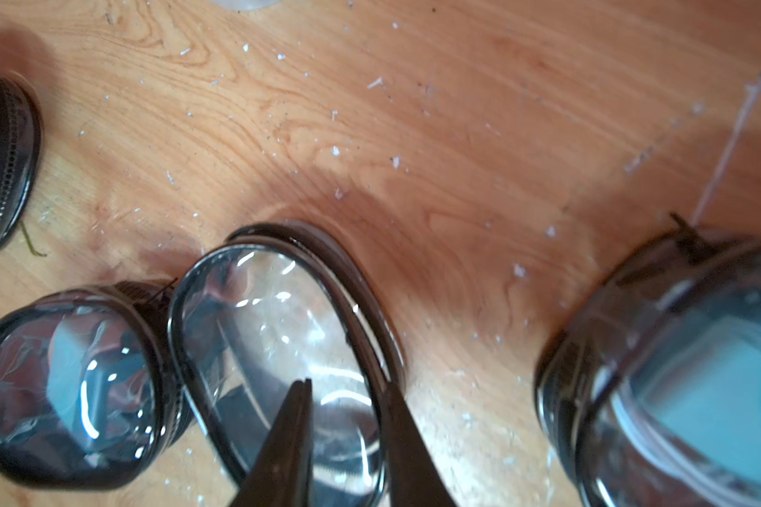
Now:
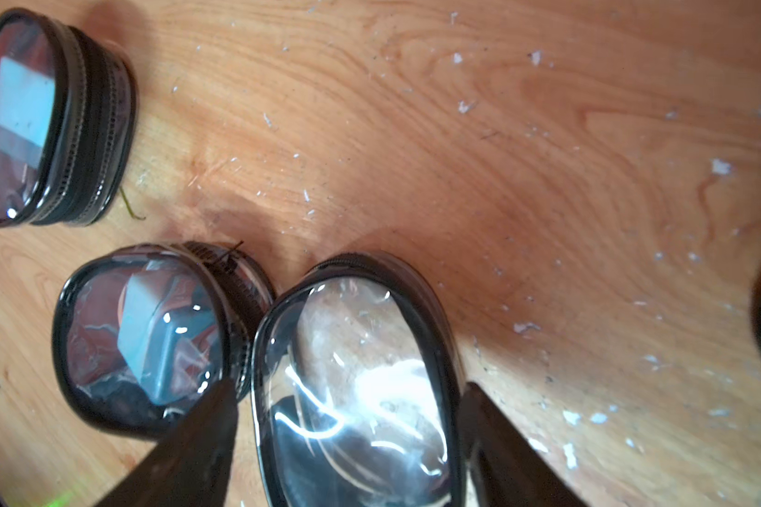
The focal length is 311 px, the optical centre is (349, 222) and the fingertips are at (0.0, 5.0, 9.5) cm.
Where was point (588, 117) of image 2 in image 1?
[431, 217]
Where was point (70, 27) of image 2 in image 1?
out of view
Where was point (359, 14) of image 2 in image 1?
[257, 95]
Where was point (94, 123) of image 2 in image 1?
out of view
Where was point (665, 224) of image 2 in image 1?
[481, 311]
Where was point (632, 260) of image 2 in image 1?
[457, 338]
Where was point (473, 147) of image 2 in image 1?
[344, 229]
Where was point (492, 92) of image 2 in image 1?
[361, 185]
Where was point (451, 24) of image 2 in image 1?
[332, 120]
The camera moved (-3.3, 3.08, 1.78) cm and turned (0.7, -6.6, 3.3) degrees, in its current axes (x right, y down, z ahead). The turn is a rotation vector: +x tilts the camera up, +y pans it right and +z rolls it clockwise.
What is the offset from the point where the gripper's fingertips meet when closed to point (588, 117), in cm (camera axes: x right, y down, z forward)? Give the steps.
Same point in image 1: (431, 217)
Lens distortion: small
Without the rotation = (431, 217) rotated by (-0.7, 6.6, -3.3) degrees = (470, 215)
Parallax in x = 470 - 588 = -118 px
Pixels from centre = 470 - 349 = 121 px
Depth = (focal length * move right - pixels from centre * move ahead) / parallax = (311 * (-3.3) - 121 * 1.78) / (-118) = (-1026.3 - 215.38) / (-118) = -1241.68 / (-118) = 10.5 cm
Right of the camera ≈ 8.1 cm
Down from the camera ≈ -3.3 cm
Offset = (right, down, depth) - fingertips = (8.1, -3.3, 10.5) - (0.0, 5.0, 9.5) = (8.1, -8.3, 1.0) cm
If I closed now, would that point be between the fingertips? no
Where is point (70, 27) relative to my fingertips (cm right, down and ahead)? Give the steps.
Same point in image 1: out of view, so can't triangulate
Depth by eye ≈ 15.4 cm
Right of the camera ≈ -13.8 cm
Down from the camera ≈ -9.0 cm
Offset = (right, down, depth) - fingertips = (-13.8, -9.0, 15.4) - (0.0, 5.0, 9.5) = (-13.8, -14.0, 5.9) cm
If I closed now, would that point be between the fingertips? no
